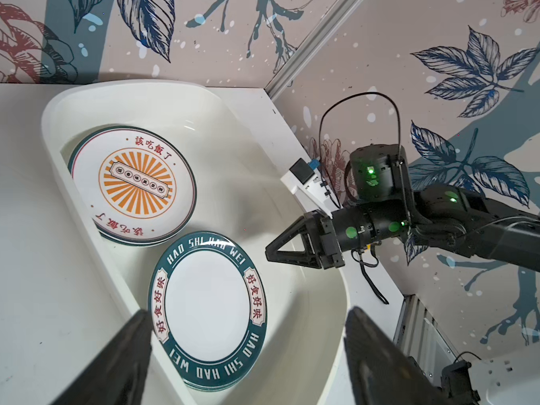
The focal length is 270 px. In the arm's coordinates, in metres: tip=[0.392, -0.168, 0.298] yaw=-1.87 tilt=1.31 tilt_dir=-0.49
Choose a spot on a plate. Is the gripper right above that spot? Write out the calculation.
Plate: at (208, 310)
Where the gripper would land: (81, 403)
Gap right in the picture: about 0.126 m
Gap up in the picture: about 0.103 m
Picture right, in the arm's axes = (cos(yaw), sin(yaw)) = (cos(-1.87), sin(-1.87)) = (-0.295, -0.956)
Picture up, in the arm's axes = (-sin(yaw), cos(yaw)) = (0.956, -0.295)
Move = gap right * picture right + gap up * picture up = 0.126 * (-0.295, -0.956) + 0.103 * (0.956, -0.295) = (0.061, -0.151) m
New position = tip + move = (0.392, -0.168) + (0.061, -0.151) = (0.453, -0.319) m
Distance to move = sqrt(0.061^2 + (-0.151)^2) = 0.163 m
Lined up (within 0.02 m)? 0.163 >= 0.02, so no
